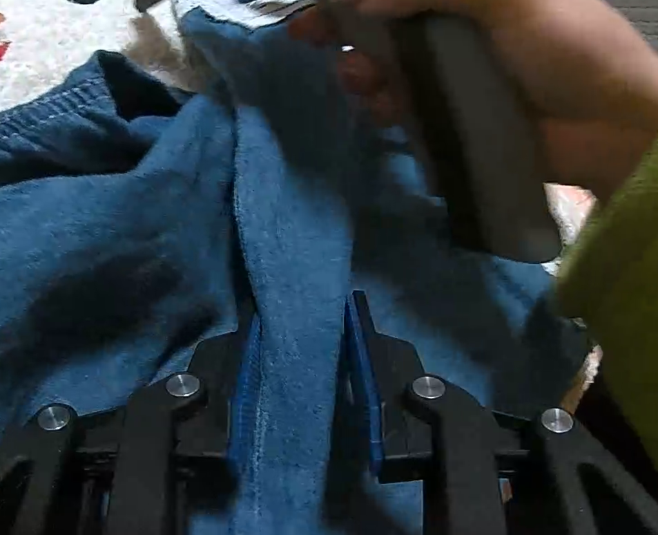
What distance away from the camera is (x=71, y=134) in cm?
11.3

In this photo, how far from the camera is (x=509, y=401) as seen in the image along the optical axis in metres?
0.168

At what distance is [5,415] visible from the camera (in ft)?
0.260

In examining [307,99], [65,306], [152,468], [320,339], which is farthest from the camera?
[307,99]

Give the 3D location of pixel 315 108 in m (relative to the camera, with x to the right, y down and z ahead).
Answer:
(-0.005, -0.059, 0.150)

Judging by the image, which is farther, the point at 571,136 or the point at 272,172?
the point at 272,172

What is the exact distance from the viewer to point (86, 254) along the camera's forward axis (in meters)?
0.097

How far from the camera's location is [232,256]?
0.132 meters

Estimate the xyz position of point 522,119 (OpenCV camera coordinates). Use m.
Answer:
(0.057, -0.041, 0.109)

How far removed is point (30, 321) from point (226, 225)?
0.225ft

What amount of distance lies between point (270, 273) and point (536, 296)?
0.149 metres

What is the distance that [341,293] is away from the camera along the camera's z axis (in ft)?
0.421

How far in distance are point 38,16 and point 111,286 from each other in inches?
6.39

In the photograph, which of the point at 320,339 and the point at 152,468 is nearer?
the point at 152,468

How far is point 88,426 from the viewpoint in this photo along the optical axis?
2.70 inches

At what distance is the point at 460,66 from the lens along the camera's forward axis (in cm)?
10.6

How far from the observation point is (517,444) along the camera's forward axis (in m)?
0.070

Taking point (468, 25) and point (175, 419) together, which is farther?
point (468, 25)

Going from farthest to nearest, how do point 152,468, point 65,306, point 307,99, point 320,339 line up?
point 307,99 > point 320,339 > point 65,306 > point 152,468

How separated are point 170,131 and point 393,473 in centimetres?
12.3

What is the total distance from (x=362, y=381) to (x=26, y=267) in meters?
0.086

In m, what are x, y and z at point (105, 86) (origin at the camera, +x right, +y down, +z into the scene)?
(-0.078, -0.061, 0.124)

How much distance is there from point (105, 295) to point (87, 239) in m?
0.015
